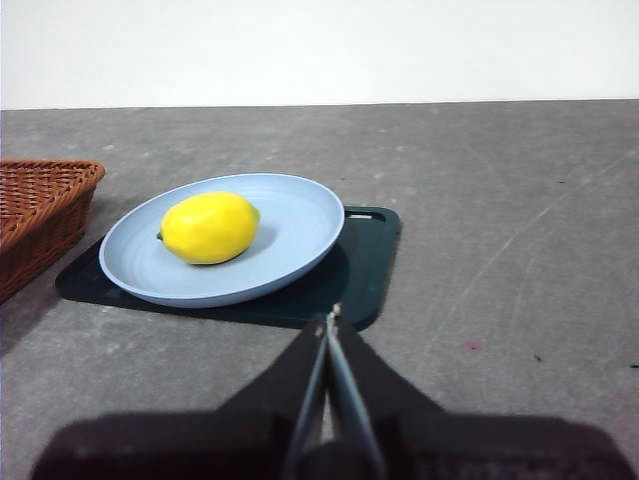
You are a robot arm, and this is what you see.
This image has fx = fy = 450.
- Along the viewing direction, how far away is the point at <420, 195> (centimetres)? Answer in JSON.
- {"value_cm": 45.9}
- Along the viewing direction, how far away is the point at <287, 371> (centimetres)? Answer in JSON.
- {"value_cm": 9.4}
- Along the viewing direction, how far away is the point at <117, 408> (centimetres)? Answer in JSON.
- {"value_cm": 26.7}
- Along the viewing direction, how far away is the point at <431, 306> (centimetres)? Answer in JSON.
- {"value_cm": 31.7}
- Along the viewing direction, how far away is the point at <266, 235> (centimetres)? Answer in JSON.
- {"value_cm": 39.8}
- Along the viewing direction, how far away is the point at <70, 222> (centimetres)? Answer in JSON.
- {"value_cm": 40.7}
